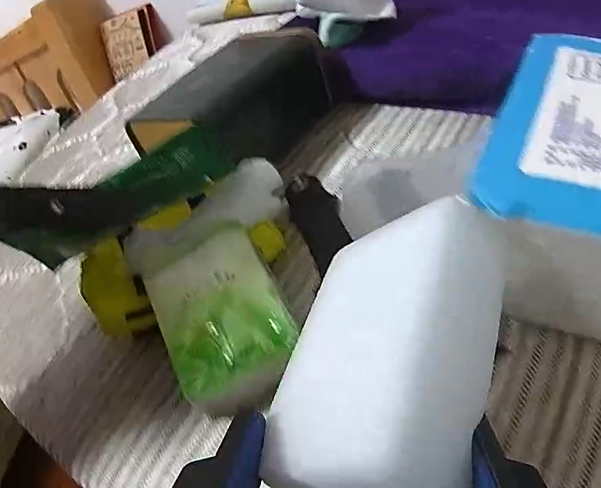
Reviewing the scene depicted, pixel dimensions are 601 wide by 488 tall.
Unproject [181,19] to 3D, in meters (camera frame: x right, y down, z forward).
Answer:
(-0.256, -0.467, 0.896)

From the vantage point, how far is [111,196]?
7.92 inches

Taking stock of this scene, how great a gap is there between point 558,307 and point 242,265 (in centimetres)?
12.9

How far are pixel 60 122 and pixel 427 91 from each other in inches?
48.65

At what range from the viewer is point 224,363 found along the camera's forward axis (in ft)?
0.571

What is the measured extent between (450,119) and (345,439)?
24.4 cm

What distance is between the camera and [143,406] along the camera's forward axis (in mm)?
208

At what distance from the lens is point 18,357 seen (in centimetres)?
26.7

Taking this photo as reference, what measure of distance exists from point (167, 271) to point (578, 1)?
1.331ft

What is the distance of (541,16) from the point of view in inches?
14.20

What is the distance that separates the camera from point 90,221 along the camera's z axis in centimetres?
19.4

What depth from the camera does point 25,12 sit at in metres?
1.087

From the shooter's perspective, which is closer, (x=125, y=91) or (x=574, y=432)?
(x=574, y=432)

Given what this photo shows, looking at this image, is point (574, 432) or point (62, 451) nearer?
point (574, 432)

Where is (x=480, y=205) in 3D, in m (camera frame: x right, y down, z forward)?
(0.057, -0.013, 0.146)

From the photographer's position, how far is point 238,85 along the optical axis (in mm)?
269

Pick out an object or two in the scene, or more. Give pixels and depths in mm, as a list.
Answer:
- white foam block (390,362): 99 mm
